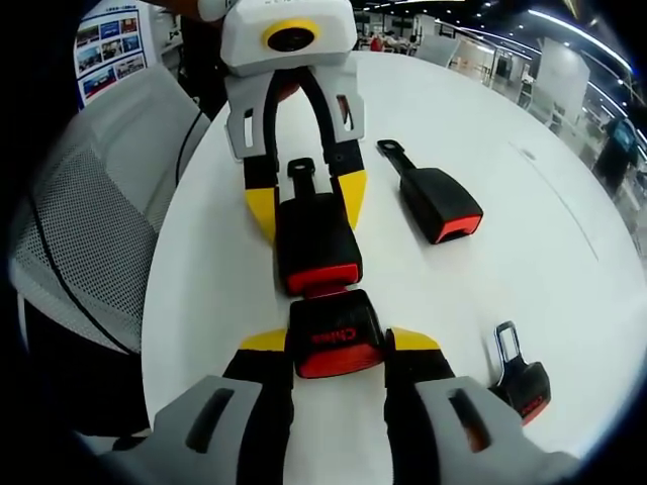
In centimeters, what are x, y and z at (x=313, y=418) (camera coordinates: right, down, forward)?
(-1.0, 10.8, 9.4)

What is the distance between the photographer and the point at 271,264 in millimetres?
159

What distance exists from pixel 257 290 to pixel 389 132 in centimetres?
27.5

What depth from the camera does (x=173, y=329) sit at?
0.124 meters

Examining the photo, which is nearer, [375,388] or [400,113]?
[375,388]

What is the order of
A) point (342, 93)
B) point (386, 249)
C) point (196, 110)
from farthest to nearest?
point (196, 110), point (386, 249), point (342, 93)

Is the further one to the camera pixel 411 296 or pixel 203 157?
pixel 203 157

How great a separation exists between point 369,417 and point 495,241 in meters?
0.185

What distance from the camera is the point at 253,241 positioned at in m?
0.172

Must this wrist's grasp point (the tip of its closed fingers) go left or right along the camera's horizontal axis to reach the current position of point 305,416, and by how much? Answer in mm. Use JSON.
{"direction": "left", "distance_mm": 19}

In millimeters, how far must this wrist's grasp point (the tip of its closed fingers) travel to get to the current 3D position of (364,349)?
30

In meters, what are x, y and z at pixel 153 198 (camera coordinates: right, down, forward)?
(-0.302, -0.068, 0.267)

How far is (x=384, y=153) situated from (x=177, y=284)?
0.262m

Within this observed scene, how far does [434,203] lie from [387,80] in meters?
0.595

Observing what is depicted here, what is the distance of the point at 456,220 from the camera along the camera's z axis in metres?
0.142

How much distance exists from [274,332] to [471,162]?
0.312 m

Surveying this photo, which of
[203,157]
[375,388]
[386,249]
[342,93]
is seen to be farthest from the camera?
[203,157]

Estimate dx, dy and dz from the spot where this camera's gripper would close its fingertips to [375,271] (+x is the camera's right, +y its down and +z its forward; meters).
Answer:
(0.029, -0.038, 0.027)

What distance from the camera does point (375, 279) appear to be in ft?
0.488

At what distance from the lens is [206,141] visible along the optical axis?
1.001ft

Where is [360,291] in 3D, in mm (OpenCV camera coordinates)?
(18, 32, 124)

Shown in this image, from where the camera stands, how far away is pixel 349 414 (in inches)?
3.74

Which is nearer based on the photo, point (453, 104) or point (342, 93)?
point (342, 93)

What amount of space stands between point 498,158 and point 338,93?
0.310m

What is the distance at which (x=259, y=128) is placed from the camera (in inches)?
4.83

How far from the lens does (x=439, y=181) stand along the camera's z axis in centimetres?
16.7

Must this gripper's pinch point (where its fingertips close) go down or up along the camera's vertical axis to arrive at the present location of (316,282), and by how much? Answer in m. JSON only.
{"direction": "up", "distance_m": 0.035}
